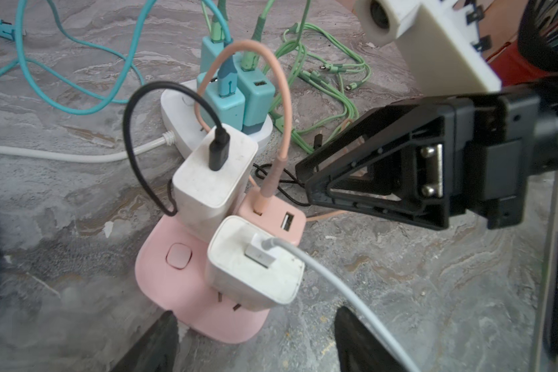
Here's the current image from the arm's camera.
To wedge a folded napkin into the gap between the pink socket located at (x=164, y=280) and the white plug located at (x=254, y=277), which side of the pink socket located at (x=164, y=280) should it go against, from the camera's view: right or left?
right
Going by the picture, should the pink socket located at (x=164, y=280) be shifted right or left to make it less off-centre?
right
